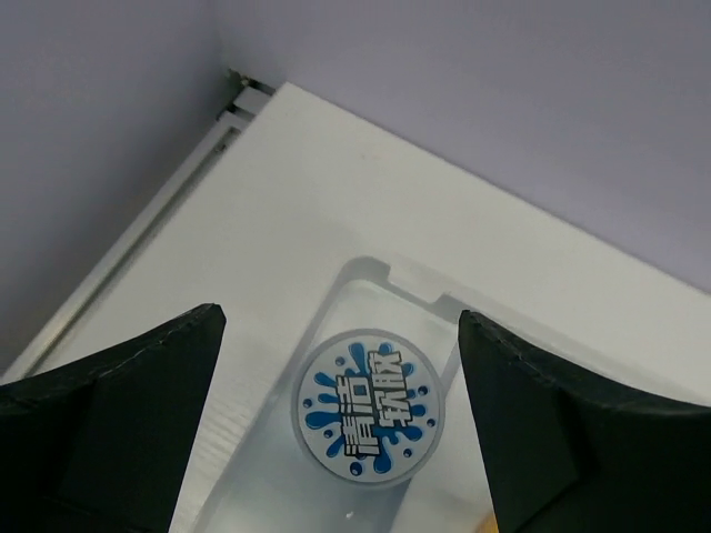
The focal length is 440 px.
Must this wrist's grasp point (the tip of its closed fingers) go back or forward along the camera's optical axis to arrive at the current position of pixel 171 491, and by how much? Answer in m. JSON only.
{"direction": "back", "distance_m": 0.036}

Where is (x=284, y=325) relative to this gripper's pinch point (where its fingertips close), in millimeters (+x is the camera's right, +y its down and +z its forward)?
(-36, 16, 108)

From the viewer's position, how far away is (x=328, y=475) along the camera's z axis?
172 mm

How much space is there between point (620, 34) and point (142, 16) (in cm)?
24.8

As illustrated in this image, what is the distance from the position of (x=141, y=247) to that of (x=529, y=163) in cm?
25.4

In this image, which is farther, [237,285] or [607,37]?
[237,285]

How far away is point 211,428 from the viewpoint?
0.233 metres

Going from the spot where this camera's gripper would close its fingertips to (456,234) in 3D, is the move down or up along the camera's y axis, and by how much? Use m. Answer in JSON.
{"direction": "up", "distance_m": 0.040}

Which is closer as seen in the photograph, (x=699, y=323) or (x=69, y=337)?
(x=69, y=337)

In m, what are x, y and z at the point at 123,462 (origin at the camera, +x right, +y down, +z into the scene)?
(-0.048, 0.040, 0.090)

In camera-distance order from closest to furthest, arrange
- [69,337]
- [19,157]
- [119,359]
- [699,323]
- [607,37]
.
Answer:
1. [119,359]
2. [607,37]
3. [19,157]
4. [69,337]
5. [699,323]

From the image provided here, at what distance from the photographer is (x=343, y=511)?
22.1cm

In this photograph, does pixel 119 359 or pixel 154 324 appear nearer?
pixel 119 359

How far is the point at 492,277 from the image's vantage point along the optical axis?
281mm

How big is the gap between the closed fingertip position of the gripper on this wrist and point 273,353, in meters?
0.113

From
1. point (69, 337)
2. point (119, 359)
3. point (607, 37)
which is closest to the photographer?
point (119, 359)

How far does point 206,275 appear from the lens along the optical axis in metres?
0.265

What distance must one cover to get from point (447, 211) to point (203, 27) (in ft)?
0.686

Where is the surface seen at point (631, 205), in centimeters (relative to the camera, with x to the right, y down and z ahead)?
(16.9, -4.0, 26.4)

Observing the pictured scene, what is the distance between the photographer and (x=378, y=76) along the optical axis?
0.278m

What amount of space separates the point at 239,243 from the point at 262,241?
1.5 cm

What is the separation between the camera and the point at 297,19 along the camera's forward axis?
271 millimetres

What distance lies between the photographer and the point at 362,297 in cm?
25.9

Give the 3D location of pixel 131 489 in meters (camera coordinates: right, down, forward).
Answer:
(-0.048, 0.047, 0.093)

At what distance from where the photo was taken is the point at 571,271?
29.0 cm

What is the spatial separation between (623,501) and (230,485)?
0.205 m

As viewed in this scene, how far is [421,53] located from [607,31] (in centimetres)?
9.5
